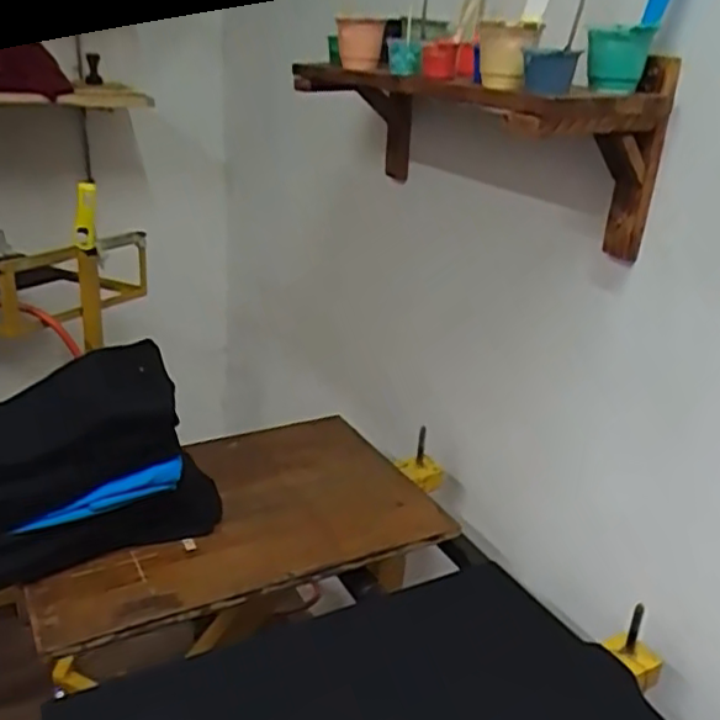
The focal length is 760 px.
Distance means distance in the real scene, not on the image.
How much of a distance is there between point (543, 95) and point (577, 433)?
2.136 ft

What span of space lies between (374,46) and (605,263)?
0.624m

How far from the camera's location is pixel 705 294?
1083mm

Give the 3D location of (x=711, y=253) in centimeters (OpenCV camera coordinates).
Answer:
(48.4, -14.7, 105.1)

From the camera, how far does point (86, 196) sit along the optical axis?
1.651 metres

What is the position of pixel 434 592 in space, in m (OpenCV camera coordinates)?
(0.102, 0.318, 1.045)

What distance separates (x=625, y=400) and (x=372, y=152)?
2.917ft

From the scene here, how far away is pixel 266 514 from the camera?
3.881 ft

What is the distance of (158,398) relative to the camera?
974 millimetres

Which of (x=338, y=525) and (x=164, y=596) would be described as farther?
(x=338, y=525)

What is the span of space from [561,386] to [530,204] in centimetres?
31.8

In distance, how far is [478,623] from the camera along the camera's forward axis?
1031mm

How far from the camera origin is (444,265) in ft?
4.710

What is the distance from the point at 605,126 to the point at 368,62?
645 mm

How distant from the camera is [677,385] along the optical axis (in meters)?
1.170

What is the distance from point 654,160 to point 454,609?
2.119 feet

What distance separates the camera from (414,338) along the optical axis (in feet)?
5.146

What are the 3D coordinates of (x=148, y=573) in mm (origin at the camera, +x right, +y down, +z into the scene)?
(-279, 282, 1007)

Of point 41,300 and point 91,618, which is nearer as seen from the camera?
point 91,618

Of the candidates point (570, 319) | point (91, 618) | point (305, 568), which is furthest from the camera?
point (570, 319)

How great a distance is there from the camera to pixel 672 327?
1120mm

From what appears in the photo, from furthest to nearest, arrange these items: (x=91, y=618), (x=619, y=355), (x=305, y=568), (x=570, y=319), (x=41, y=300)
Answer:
(x=41, y=300) > (x=570, y=319) > (x=619, y=355) > (x=305, y=568) > (x=91, y=618)
